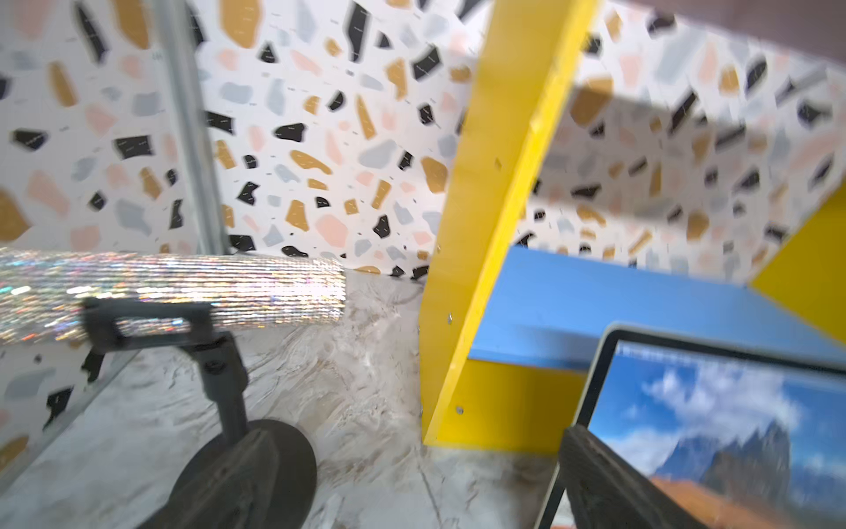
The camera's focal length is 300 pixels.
With the gripper as reference, the microphone stand located at <224, 380> sits to the left.
Counting only the direction the gripper points, the microphone stand located at <224, 380> is ahead of the jaw tips by 0.069 meters.
